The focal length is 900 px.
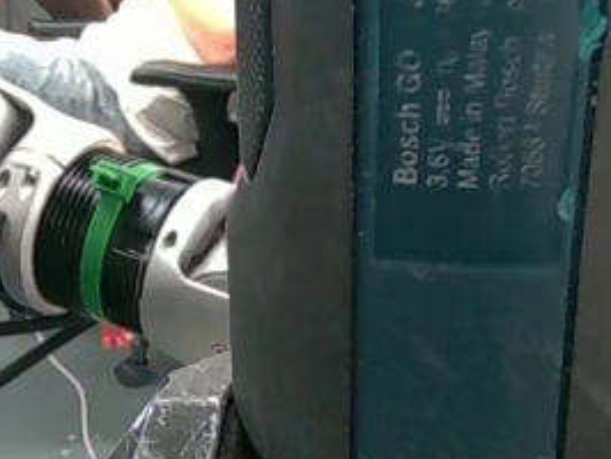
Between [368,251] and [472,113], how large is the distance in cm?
1.2

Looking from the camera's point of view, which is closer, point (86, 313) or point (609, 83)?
point (609, 83)

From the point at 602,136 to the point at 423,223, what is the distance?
13 mm

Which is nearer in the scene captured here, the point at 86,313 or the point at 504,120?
the point at 504,120

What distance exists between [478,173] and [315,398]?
0.82 inches

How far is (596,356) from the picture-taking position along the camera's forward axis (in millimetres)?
63

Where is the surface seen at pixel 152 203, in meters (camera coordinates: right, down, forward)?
(-0.044, -0.008, 0.269)

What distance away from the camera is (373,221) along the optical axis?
0.204ft

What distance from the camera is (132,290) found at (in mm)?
267

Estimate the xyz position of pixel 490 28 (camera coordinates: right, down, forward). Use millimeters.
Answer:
(12, -13, 58)

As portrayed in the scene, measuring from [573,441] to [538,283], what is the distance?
0.013 meters

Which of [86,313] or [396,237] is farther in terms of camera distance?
[86,313]

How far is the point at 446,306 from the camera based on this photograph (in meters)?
0.062

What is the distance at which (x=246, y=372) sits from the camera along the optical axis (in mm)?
72

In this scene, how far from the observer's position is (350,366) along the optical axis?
0.065m

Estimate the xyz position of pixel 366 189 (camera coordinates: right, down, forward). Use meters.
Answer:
(0.004, -0.003, 0.062)

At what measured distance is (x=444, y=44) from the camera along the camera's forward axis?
5.9cm

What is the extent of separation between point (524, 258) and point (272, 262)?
0.018m

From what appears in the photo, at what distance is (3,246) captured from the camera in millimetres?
283

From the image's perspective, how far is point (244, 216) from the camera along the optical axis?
0.069m

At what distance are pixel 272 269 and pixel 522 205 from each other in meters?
0.019
